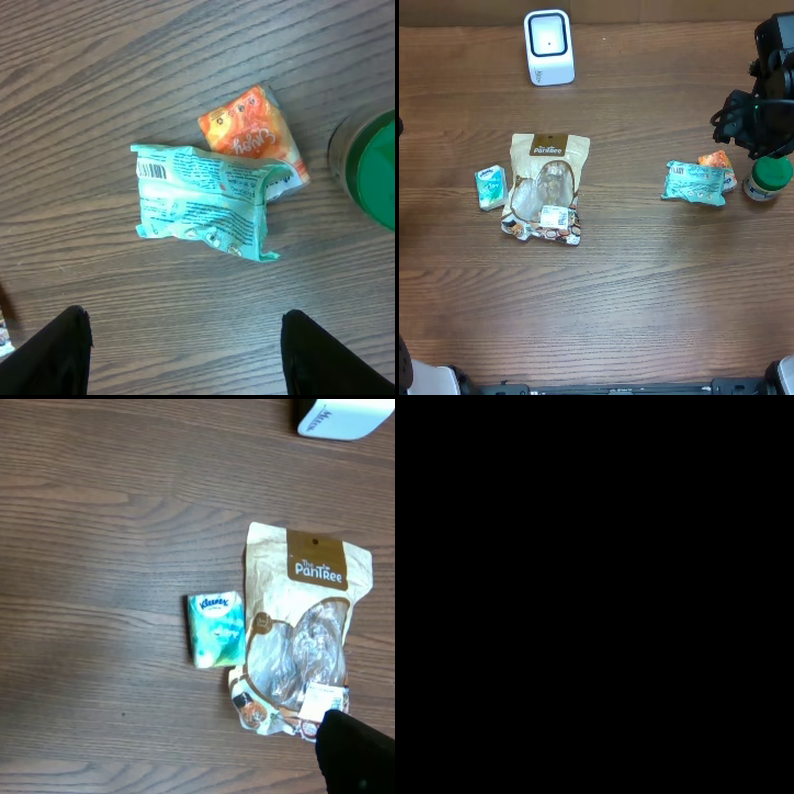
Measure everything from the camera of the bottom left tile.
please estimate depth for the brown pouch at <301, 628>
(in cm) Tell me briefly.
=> That's 37.6 centimeters.
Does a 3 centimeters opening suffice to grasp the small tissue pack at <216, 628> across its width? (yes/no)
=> No
